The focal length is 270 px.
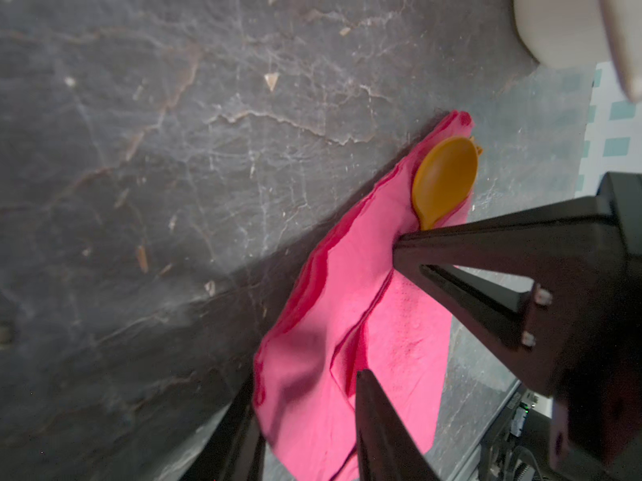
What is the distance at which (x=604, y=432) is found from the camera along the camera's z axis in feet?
0.292

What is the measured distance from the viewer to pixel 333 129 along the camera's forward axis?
11.0 centimetres

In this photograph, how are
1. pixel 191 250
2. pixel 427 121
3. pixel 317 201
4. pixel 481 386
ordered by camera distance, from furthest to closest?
pixel 481 386
pixel 427 121
pixel 317 201
pixel 191 250

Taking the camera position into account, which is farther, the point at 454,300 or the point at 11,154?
the point at 454,300

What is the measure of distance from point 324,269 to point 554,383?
9.6 cm

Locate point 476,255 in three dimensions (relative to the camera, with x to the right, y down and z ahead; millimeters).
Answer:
(63, 6, 113)

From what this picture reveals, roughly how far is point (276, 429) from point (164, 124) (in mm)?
106

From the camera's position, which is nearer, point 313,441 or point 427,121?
point 313,441

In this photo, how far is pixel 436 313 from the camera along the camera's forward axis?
0.166 meters

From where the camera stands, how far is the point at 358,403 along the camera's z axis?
8.9cm

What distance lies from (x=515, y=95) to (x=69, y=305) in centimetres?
32.1

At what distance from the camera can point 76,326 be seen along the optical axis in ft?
0.213

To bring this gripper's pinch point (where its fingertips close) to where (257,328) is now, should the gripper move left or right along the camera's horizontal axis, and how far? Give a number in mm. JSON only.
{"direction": "left", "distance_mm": 19}

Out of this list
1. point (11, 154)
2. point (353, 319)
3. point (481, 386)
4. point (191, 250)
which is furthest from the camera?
point (481, 386)

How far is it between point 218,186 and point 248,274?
30mm

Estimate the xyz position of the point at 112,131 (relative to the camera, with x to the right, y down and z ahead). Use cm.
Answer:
(-5.2, -2.5, 6.4)

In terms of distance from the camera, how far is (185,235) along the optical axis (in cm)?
7.9

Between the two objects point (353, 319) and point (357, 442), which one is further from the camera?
point (353, 319)

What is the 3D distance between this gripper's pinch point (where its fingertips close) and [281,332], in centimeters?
2.0

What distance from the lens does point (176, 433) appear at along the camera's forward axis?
0.281 feet

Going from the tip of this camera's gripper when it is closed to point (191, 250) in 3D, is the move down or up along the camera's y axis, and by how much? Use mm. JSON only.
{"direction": "up", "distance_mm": 45}

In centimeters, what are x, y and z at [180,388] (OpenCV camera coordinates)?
(-4.4, 4.4, 8.4)

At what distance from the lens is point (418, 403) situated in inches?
6.63

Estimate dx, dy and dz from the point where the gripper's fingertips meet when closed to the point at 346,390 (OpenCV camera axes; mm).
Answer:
(16, 19, 36)

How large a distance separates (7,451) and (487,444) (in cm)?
40.6

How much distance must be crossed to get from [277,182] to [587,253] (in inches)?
3.96

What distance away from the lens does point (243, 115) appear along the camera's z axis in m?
0.085
